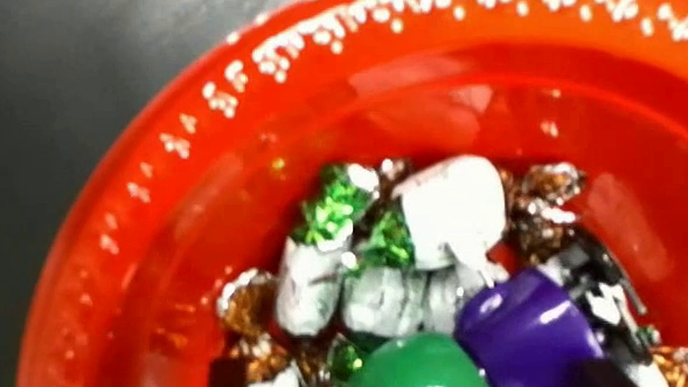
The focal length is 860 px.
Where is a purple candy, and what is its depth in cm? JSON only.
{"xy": [526, 334], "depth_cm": 16.5}
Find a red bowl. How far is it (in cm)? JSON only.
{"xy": [526, 57], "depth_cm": 15.6}
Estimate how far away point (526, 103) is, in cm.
16.9
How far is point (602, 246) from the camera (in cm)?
18.3
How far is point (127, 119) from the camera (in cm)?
19.7
